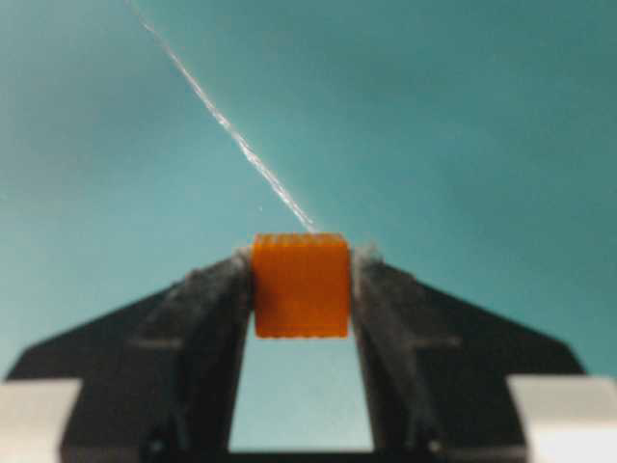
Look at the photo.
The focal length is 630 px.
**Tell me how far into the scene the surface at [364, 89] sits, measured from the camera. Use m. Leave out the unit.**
0.370

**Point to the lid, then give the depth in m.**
lid not found

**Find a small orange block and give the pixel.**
[299, 285]

